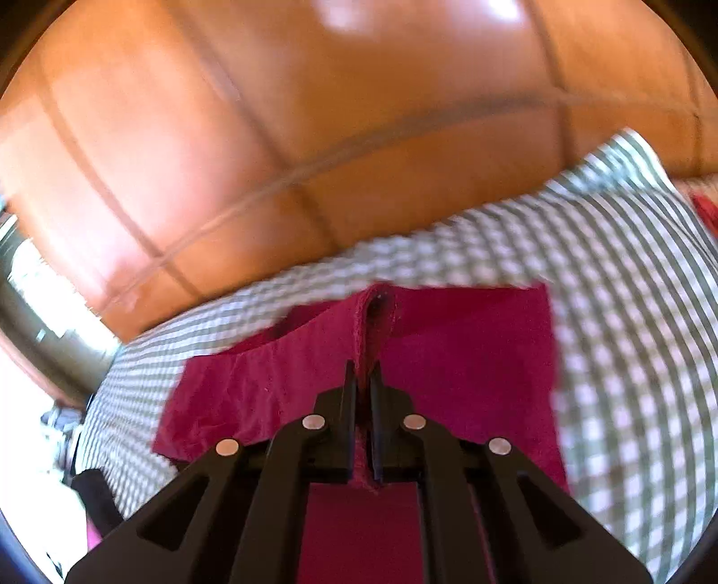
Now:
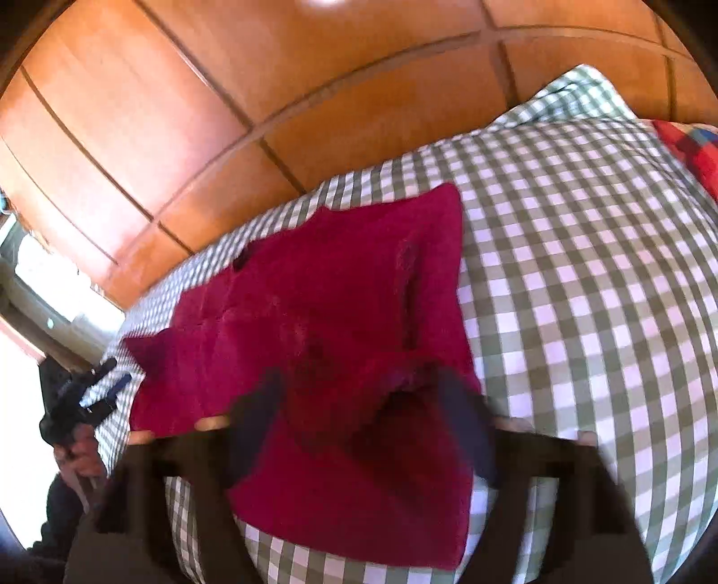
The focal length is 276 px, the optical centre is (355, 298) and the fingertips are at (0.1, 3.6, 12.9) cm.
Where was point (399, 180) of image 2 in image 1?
[465, 257]
